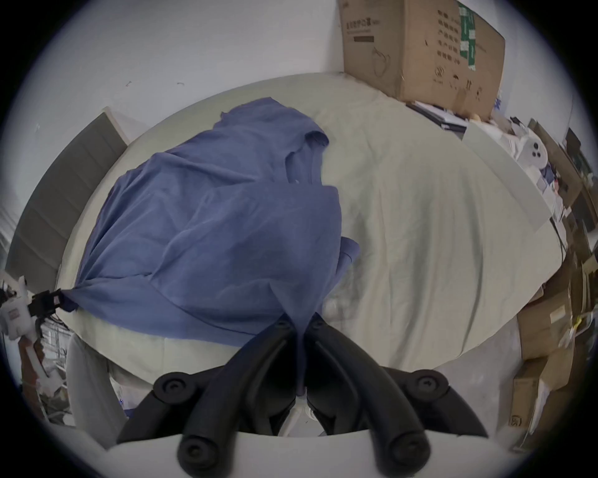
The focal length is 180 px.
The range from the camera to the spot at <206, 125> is 15.9 inches.
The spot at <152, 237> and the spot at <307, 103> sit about 17.8 inches from each other.
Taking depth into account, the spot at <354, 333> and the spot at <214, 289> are 5.0 inches apart.
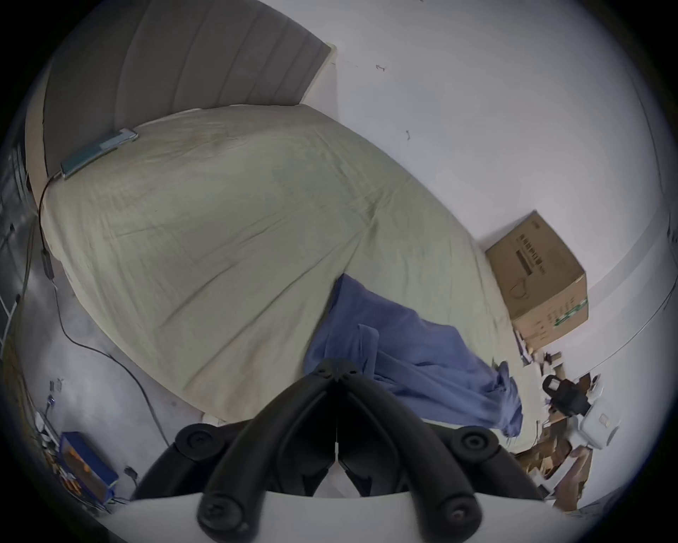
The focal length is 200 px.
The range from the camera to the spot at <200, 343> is 5.2 inches.
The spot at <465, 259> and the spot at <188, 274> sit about 33.1 inches from each other.
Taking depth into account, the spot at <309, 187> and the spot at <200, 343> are 12.3 inches apart.
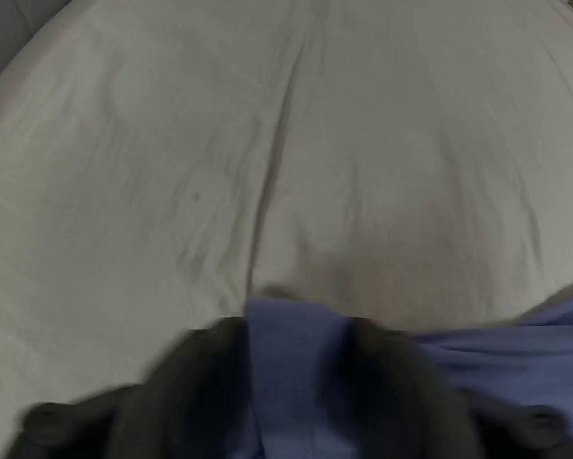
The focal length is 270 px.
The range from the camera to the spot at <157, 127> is 5.9 inches.
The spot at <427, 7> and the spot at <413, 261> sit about 10.9 inches from each other.
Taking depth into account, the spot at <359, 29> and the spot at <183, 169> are 7.0 inches apart.
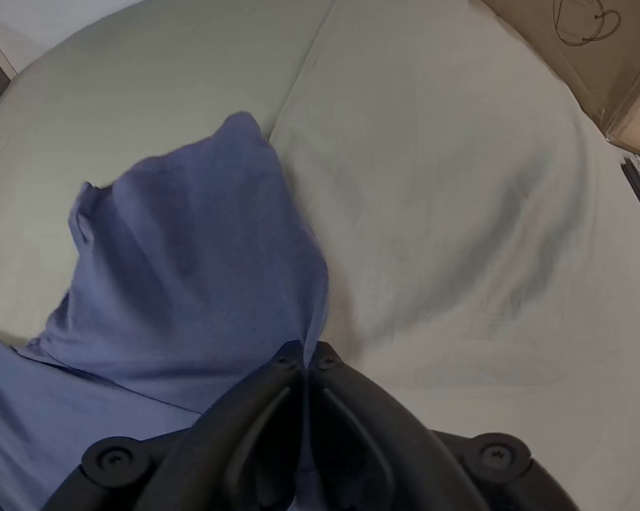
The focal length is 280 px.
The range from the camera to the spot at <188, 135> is 7.2 inches.
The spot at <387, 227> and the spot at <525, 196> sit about 4.5 inches from each other.
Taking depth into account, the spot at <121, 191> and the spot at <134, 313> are 3.5 inches apart.
